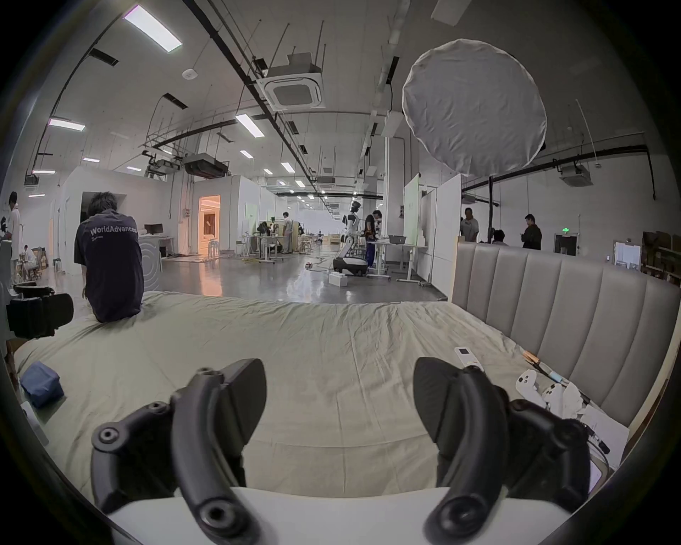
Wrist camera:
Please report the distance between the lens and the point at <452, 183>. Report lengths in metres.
2.452 m, roughly.
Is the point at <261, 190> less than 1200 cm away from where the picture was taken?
Yes.
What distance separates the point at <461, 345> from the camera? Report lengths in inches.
The point at <461, 345> sits about 23.2 in away.
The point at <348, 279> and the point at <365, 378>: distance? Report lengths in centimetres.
They're about 344.1 cm apart.
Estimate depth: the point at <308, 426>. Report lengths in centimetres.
Roughly 30.5 cm.
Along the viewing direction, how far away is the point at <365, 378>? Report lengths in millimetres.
Looks like 460 mm.
